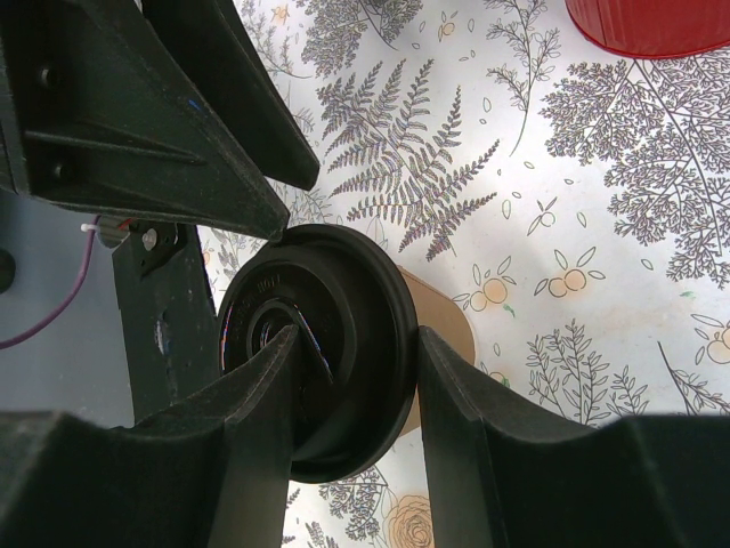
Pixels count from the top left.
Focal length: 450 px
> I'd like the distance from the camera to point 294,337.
Roughly 13.1 cm from the viewpoint.
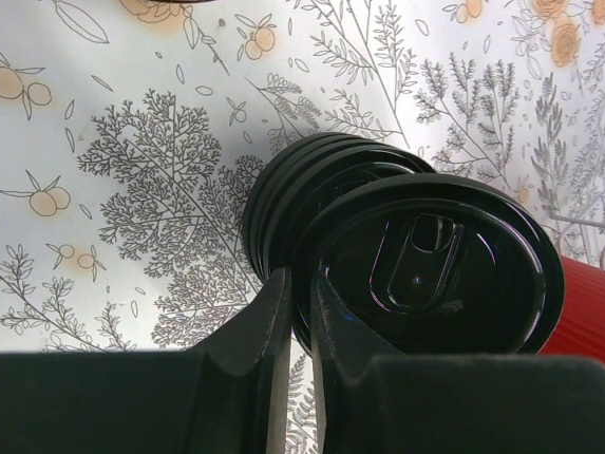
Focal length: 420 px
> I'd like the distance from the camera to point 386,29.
Roughly 21.8 cm from the viewpoint.
